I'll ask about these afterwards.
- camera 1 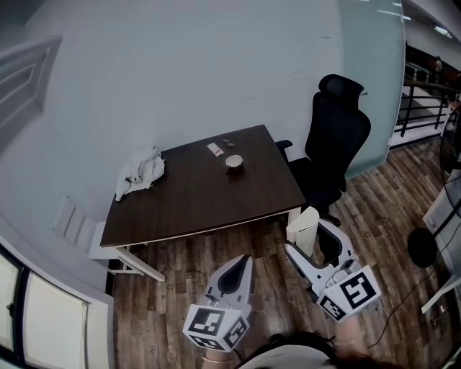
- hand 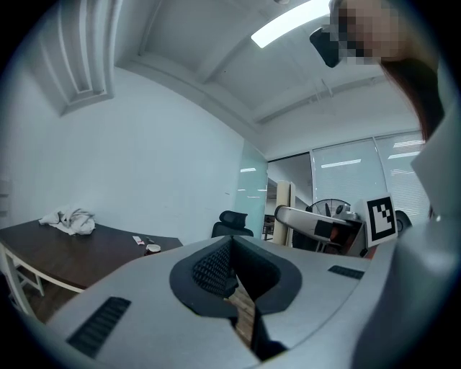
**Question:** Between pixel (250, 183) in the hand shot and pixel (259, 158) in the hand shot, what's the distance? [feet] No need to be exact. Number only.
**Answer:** 2

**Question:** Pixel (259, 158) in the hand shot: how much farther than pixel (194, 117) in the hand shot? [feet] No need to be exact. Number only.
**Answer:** 3

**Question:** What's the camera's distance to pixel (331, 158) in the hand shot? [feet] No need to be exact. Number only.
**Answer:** 5

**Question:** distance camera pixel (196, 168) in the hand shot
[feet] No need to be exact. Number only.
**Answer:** 5

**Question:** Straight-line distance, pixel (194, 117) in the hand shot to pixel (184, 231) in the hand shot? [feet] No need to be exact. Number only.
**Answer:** 5

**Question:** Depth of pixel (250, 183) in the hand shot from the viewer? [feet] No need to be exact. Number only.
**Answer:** 7

